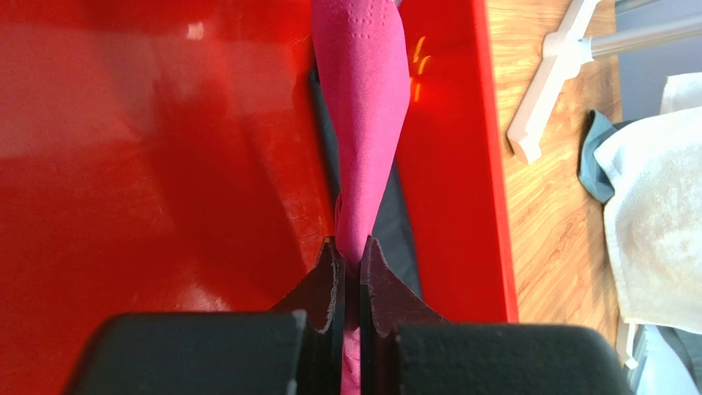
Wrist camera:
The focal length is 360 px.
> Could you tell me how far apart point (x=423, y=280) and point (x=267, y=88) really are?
0.150 meters
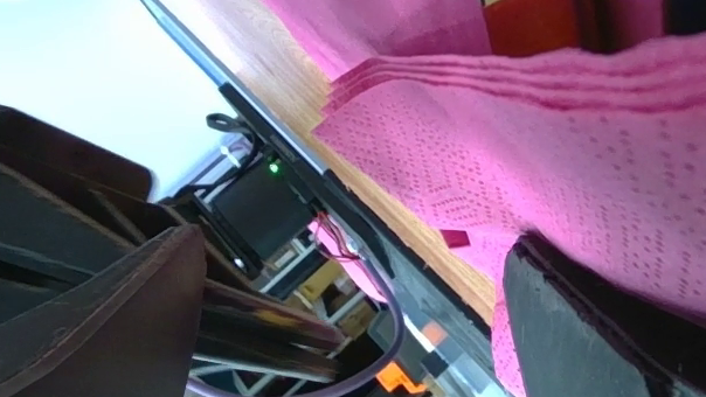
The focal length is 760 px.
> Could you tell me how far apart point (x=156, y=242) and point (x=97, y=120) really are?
0.742 meters
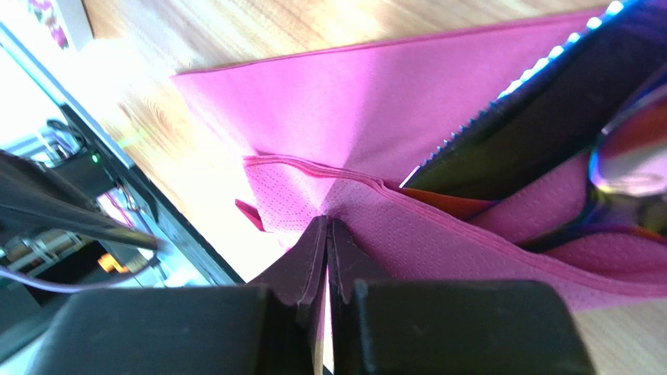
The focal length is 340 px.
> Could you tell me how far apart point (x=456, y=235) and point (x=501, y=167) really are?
0.024 meters
